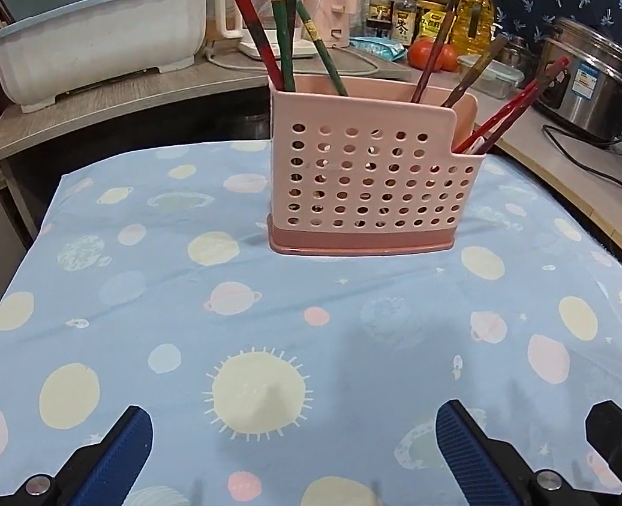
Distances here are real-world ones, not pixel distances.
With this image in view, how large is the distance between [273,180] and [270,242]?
6.6 cm

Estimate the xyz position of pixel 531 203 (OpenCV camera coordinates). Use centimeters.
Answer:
(31.1, -7.9, 45.5)

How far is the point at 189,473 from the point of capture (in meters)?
0.181

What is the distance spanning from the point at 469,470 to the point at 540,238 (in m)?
0.398

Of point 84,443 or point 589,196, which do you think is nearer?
point 84,443

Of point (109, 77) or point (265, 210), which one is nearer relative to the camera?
point (265, 210)

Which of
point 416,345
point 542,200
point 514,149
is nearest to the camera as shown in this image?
point 416,345

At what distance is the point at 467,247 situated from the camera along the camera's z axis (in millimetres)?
361

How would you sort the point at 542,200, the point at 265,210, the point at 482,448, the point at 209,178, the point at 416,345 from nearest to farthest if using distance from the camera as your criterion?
the point at 482,448 → the point at 416,345 → the point at 265,210 → the point at 209,178 → the point at 542,200

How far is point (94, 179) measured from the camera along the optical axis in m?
0.419

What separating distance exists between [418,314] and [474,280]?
8.0 cm

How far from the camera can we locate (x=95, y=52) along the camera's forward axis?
47.5 centimetres

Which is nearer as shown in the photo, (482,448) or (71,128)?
(482,448)

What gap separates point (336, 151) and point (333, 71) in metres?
0.076

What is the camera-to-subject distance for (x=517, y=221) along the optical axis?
41.1 centimetres

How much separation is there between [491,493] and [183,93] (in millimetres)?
583

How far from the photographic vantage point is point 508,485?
0.061m

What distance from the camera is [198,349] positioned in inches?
9.76

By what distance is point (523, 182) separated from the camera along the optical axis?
0.505 m

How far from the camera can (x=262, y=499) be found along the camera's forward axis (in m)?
0.175

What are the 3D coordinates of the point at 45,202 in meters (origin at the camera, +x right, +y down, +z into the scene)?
(-0.519, -0.118, 0.592)

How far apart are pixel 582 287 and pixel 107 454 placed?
44.3 cm

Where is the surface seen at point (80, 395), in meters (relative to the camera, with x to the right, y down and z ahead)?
(-0.161, 0.095, 0.208)
